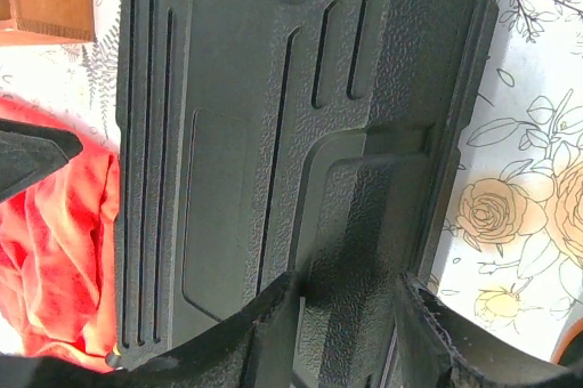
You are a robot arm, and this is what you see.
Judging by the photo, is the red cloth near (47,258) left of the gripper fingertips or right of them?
left
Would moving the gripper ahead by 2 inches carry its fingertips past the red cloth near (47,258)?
nope
